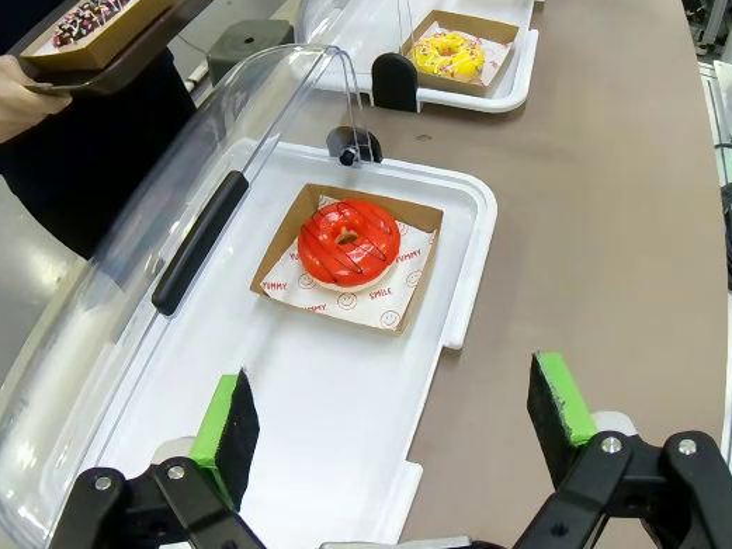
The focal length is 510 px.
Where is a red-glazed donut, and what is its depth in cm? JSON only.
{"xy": [349, 240], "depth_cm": 45.9}
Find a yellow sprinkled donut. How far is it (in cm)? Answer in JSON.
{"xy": [446, 54], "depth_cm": 62.2}
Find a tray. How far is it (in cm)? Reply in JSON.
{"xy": [340, 388], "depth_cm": 40.2}
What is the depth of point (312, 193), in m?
0.501
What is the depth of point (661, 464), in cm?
8.5
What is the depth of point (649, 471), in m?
0.084
